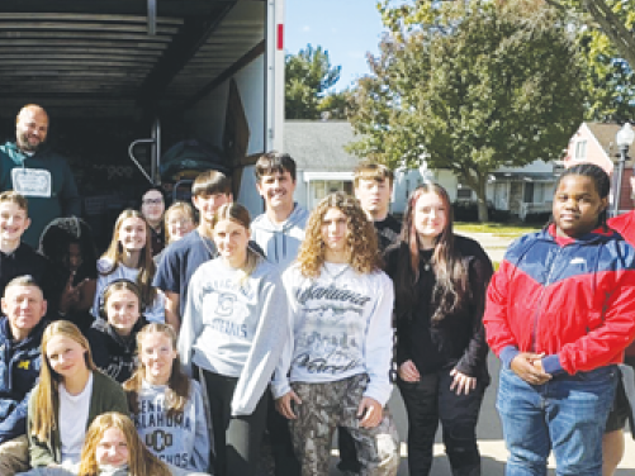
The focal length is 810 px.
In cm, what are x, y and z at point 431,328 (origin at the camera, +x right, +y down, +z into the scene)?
(53, 45, 397)

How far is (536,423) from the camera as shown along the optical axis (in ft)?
11.8

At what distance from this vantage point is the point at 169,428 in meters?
3.29

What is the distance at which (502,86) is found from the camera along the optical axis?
109 feet

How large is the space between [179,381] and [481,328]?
1492mm

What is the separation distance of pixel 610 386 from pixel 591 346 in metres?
0.24

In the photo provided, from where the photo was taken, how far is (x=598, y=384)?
3.49 m

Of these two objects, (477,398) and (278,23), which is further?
(278,23)

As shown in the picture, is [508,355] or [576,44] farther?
[576,44]

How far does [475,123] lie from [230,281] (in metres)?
30.2

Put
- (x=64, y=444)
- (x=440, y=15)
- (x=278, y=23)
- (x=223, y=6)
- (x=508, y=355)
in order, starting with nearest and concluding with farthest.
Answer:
(x=64, y=444)
(x=508, y=355)
(x=278, y=23)
(x=223, y=6)
(x=440, y=15)

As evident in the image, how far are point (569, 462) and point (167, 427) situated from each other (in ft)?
5.52

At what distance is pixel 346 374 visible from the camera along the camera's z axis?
3695 millimetres

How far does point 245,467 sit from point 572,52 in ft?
110

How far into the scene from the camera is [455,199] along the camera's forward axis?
43356 mm

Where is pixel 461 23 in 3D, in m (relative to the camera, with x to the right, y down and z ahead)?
(5.03, -7.63, 32.50)

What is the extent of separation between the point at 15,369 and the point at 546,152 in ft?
108

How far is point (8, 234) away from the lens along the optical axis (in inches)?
156

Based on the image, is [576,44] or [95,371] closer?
[95,371]

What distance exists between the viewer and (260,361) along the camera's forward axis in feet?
11.6

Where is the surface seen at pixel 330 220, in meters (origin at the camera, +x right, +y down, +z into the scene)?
(0.04, -0.06, 3.71)

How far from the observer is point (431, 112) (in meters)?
33.5

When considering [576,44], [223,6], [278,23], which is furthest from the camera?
[576,44]
